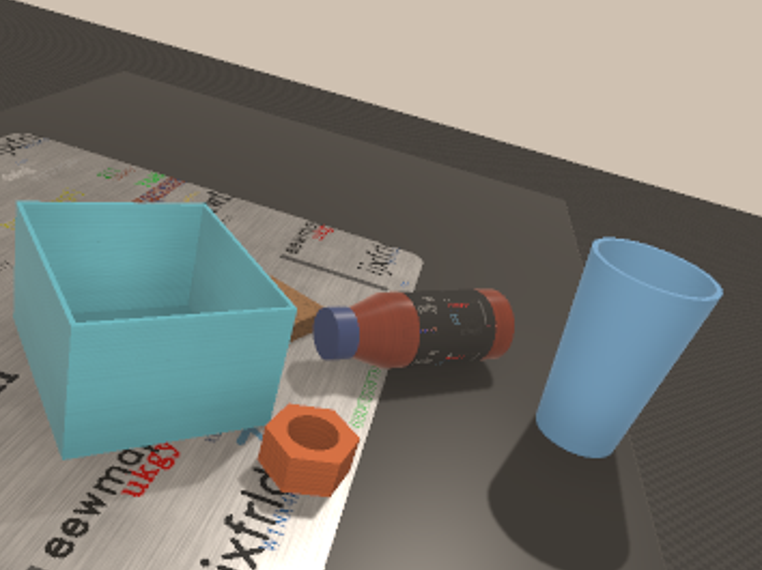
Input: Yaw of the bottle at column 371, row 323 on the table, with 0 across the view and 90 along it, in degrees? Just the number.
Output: 30
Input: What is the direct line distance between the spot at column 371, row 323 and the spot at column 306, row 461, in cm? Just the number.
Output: 11.0
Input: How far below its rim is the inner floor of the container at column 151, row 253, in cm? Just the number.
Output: 6.5
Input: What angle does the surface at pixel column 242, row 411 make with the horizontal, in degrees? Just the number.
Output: 90
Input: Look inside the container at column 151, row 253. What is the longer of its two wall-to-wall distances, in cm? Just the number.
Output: 11.0
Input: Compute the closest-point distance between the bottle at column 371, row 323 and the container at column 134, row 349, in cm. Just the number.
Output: 4.9
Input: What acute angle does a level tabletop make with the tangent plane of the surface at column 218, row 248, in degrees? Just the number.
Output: 90
